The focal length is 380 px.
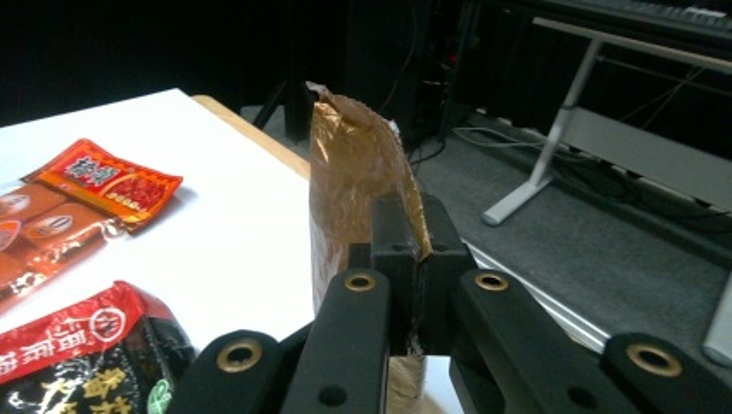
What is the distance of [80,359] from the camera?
0.278 meters

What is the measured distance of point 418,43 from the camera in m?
1.429

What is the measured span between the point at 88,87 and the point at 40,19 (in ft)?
0.626

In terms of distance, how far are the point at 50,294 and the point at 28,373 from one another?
0.096 meters

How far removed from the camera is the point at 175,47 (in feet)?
4.132

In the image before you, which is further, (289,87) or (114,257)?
(289,87)

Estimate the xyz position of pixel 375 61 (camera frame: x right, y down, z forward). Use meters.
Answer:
(0.041, -0.579, 1.495)

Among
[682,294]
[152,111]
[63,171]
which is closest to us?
[63,171]

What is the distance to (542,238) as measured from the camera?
1.415 m

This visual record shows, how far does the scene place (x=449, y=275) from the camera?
0.267 ft

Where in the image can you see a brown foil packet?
[354,190]

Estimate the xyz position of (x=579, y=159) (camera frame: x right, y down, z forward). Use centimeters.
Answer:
(107.6, -23.6, 187.7)

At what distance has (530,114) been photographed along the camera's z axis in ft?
6.485

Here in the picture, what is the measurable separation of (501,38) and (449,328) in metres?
2.131

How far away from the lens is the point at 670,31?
0.723 metres

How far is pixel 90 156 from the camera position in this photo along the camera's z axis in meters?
0.484

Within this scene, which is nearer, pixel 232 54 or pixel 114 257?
pixel 114 257

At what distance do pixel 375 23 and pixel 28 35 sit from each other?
102.7 cm
